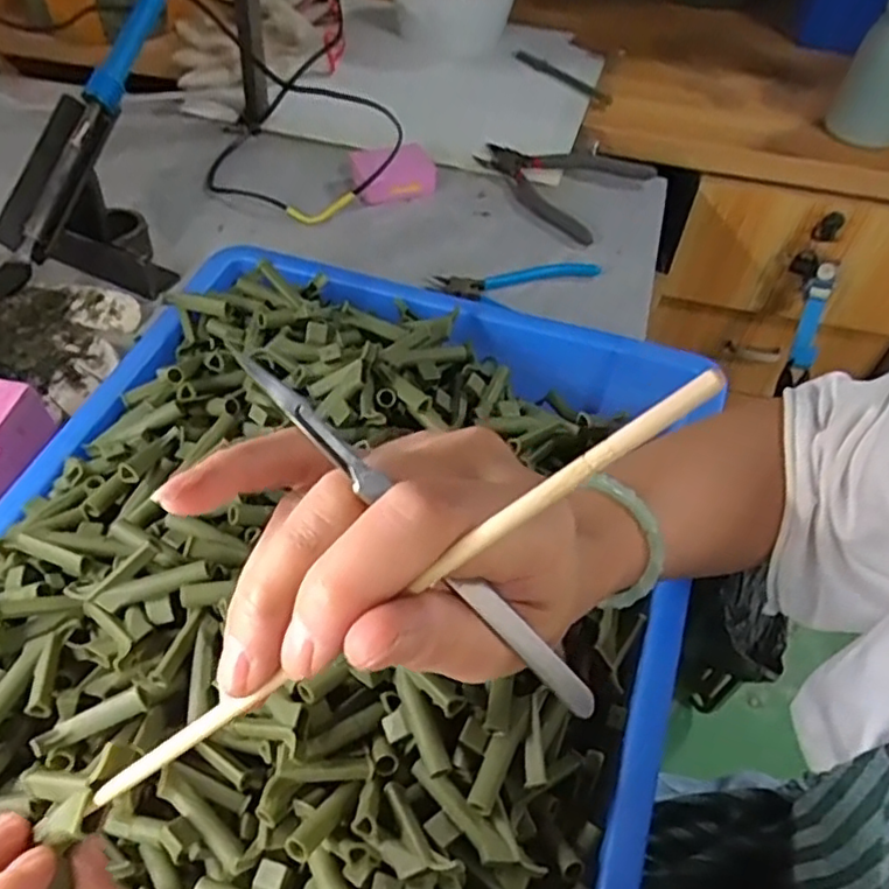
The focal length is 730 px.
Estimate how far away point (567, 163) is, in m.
0.740
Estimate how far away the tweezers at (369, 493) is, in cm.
18.3
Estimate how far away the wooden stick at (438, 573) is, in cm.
16.6
